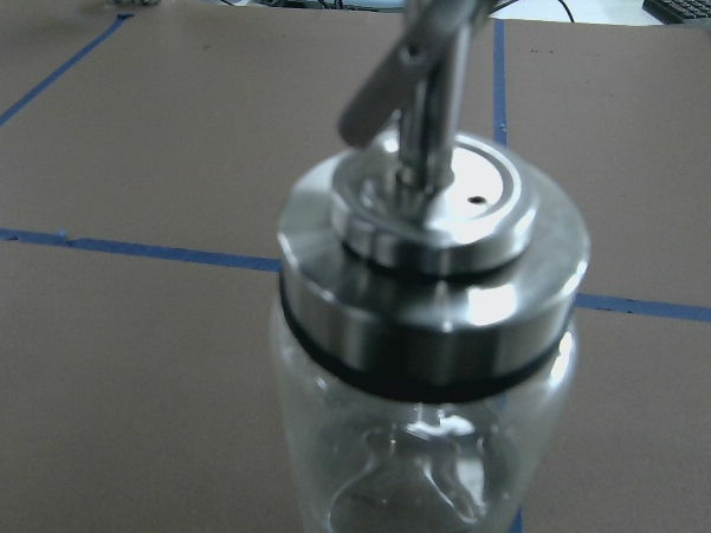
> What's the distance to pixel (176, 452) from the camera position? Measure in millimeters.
237mm
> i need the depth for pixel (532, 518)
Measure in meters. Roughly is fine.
0.22m
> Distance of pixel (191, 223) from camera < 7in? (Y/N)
N
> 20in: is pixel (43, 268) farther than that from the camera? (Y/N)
N
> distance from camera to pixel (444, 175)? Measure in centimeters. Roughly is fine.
11cm
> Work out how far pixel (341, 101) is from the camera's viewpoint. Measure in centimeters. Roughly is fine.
46cm
